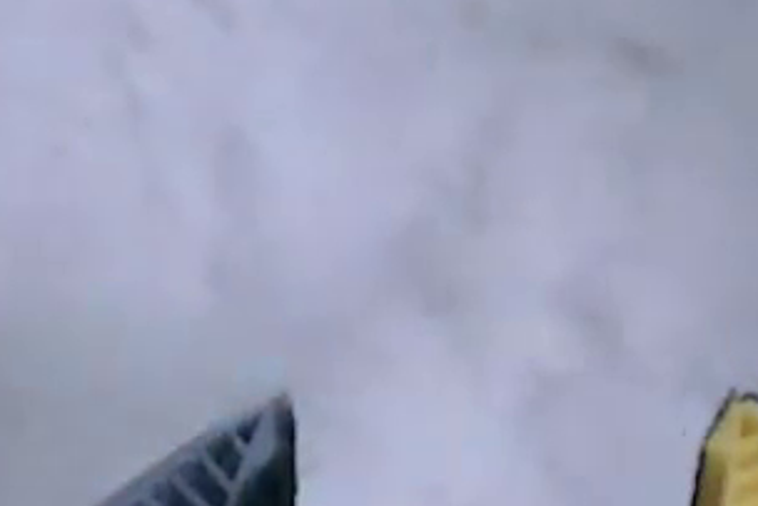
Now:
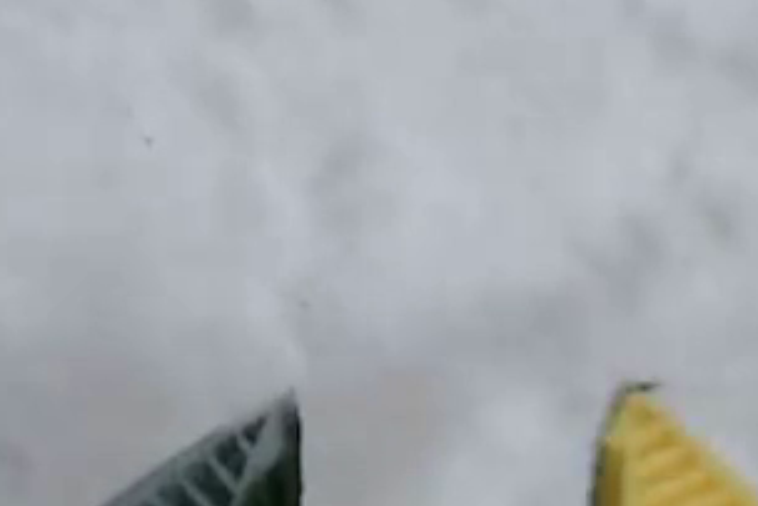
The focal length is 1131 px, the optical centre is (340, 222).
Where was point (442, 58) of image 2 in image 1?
[314, 44]
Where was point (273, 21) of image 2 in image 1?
[177, 28]
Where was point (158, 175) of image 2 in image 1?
[102, 160]
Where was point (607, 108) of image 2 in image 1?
[445, 70]
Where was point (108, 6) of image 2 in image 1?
[44, 30]
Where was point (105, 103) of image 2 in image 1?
[53, 108]
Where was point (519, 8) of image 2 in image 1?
out of view
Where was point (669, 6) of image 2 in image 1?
out of view
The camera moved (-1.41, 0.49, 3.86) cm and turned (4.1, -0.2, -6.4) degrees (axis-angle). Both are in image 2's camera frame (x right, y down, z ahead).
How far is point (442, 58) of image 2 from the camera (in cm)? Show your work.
Match in image 1: (314, 44)
Lens distortion: small
Corrected for the turn = (314, 44) rotated by (-4.1, 0.2, 6.4) degrees = (333, 124)
Shift in x = 333 - 442 = -109 px
Pixels from centre = 333 - 340 = -7 px
Depth = (focal length * move right - pixels from centre * move ahead) / shift = (1131 * (-1.41) - (-7) * 3.86) / (-109) = (-1594.71 - (-27.02)) / (-109) = -1567.69 / (-109) = 14.4 cm
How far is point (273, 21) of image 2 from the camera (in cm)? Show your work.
Match in image 1: (177, 28)
Lens distortion: small
Corrected for the turn = (177, 28) rotated by (-4.1, 0.2, 6.4) degrees = (201, 94)
Shift in y = 94 - 21 = 73 px
Pixels from centre = 94 - 222 = -128 px
Depth = (focal length * move down - pixels from centre * move ahead) / shift = (1131 * 0.49 - (-128) * 3.86) / 73 = (554.19 - (-494.08)) / 73 = 1048.27 / 73 = 14.4 cm
